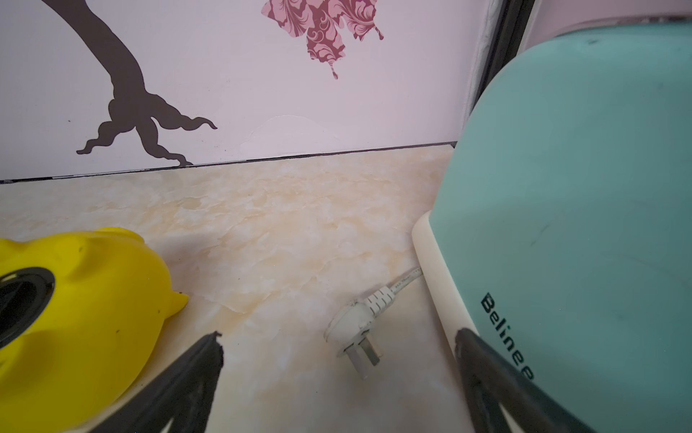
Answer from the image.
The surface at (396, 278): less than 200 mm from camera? no
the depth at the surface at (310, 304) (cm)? 22.3 cm
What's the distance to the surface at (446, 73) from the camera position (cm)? 43.7 cm
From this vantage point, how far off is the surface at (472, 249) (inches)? 6.9 in
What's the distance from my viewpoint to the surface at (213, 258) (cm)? 26.9 cm
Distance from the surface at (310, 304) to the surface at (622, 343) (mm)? 190 mm
